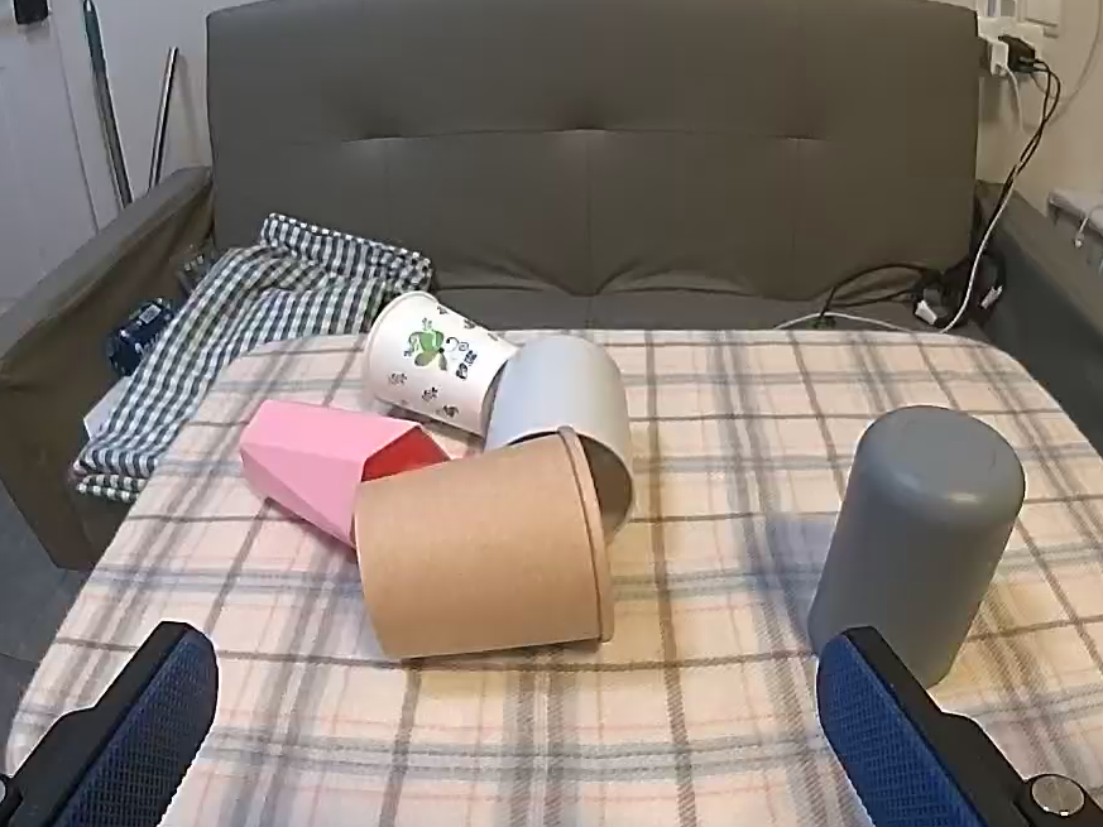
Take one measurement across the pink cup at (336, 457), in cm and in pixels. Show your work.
True size ≈ 5.7 cm
Opposite edges: (303, 520), (360, 413)
Apparent size = √((360 − 303)² + (520 − 413)²) = 121 px
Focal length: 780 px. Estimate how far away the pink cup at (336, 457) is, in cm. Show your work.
Depth = focal length × true size ÷ apparent size = 780 × 5.7 ÷ 121 = 36.7 cm
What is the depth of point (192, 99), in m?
1.175
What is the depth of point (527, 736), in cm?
27.7
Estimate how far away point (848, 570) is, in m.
0.275
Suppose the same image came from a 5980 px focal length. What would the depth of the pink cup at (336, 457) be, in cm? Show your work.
Depth = focal length × true size ÷ apparent size = 5980 × 5.7 ÷ 121 = 281.7 cm
